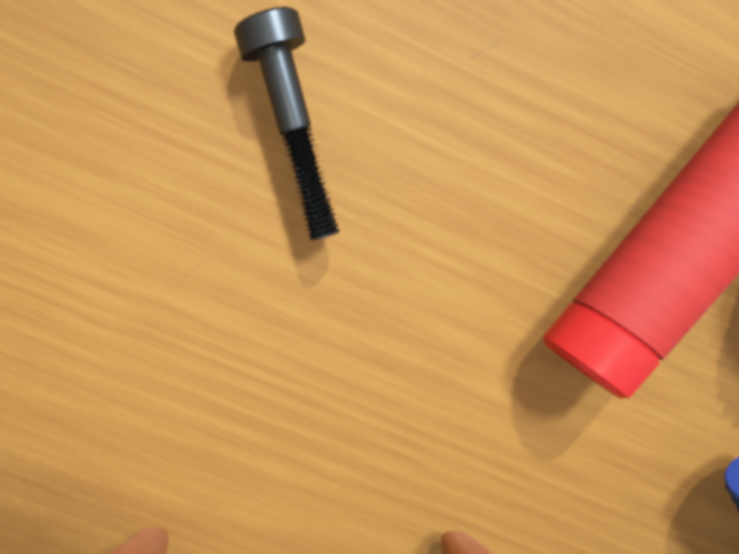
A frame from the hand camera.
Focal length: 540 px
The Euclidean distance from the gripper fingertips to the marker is 90 millimeters.
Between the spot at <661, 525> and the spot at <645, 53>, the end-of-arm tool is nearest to the spot at <661, 525>.
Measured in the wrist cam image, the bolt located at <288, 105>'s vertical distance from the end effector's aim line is 85 millimeters up.
